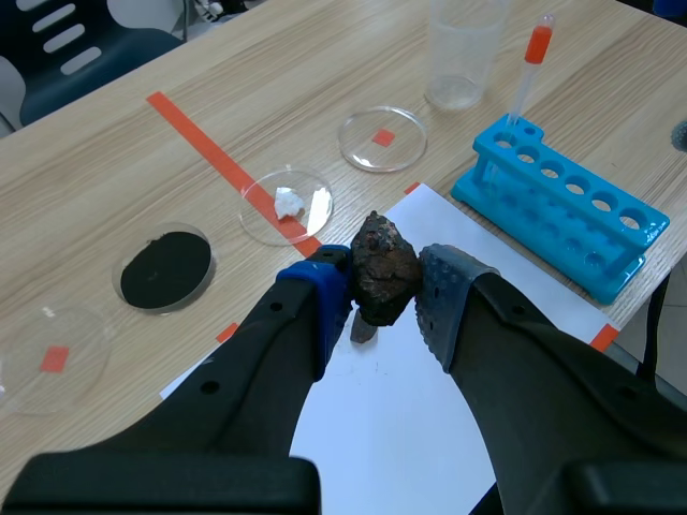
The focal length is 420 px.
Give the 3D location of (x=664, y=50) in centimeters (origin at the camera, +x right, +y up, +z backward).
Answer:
(37.4, 25.3, -49.2)

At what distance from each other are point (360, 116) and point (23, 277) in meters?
0.361

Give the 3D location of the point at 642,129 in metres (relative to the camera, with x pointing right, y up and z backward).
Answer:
(0.305, 0.141, -0.431)

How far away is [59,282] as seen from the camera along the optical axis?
0.370 metres

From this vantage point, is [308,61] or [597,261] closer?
[597,261]

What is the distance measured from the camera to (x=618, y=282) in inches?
12.63

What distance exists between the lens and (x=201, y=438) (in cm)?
6.6

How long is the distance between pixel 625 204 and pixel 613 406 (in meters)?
0.281

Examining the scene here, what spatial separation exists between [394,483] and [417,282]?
19.4 centimetres

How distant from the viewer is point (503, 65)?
491mm

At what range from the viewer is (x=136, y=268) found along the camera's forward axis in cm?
37.1

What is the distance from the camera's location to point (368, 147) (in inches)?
17.10

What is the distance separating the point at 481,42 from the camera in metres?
0.385

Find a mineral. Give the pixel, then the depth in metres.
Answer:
(385, 269), 0.138 metres

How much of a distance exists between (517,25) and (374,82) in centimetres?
21.2

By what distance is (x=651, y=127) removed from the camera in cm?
43.1

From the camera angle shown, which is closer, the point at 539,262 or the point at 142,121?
the point at 539,262

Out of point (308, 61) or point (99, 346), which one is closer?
point (99, 346)
